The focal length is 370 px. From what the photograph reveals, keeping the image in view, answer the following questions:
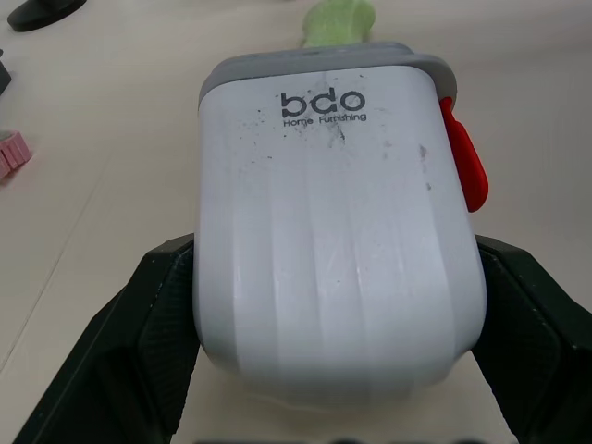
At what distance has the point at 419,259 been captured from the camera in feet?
0.227

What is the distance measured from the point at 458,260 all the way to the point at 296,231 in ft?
0.105

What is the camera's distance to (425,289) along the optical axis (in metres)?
0.067

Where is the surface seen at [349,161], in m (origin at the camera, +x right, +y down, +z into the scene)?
(0.011, -0.013, 0.078)

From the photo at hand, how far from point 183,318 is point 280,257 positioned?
2.5 cm

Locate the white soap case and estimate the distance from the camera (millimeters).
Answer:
(339, 240), 71 millimeters

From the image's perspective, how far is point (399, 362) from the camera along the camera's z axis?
65mm

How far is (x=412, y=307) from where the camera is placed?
66 millimetres

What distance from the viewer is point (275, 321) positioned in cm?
6.7

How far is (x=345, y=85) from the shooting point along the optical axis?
0.087 meters

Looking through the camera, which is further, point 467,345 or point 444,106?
point 444,106

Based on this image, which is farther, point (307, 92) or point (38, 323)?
point (38, 323)

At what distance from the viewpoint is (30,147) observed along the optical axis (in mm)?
260

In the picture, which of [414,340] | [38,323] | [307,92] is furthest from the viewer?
[38,323]

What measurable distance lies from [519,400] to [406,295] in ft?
0.095

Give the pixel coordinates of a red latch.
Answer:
(464, 171)

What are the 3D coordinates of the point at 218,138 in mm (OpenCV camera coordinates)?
(-18, -20, 86)

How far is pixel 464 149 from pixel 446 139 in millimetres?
15

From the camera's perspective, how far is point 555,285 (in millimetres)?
66
